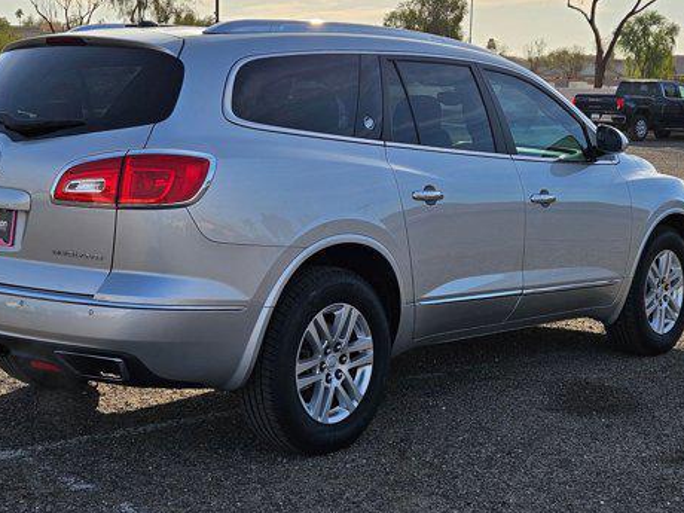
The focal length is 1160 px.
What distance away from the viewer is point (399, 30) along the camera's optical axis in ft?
19.3

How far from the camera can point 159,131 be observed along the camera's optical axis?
14.4 ft

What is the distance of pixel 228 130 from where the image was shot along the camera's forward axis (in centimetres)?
454

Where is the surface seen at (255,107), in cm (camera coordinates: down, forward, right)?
(-61, 473, -36)

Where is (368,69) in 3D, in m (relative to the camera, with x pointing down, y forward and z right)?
(-0.86, 5.32, 0.12)

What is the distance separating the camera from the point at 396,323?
17.6 feet

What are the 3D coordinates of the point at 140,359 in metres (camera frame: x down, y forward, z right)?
(0.39, 4.32, -0.76)

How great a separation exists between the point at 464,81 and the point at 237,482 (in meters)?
2.42

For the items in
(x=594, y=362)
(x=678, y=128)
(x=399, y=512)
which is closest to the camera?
(x=399, y=512)

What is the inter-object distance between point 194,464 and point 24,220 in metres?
1.22

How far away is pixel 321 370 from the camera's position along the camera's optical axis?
4.91m

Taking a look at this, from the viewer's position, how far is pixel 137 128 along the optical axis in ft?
14.4

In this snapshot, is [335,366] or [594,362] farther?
[594,362]

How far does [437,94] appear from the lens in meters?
5.67

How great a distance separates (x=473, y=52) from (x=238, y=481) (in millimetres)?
2641

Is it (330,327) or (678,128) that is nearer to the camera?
(330,327)

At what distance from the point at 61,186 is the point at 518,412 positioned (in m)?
2.55

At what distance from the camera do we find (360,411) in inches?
200

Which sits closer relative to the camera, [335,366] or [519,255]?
[335,366]

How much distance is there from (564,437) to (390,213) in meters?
1.30

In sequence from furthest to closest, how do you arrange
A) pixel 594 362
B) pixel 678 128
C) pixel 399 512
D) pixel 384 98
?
pixel 678 128
pixel 594 362
pixel 384 98
pixel 399 512

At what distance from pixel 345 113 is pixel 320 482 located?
1.62 meters

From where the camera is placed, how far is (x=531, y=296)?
19.9 feet
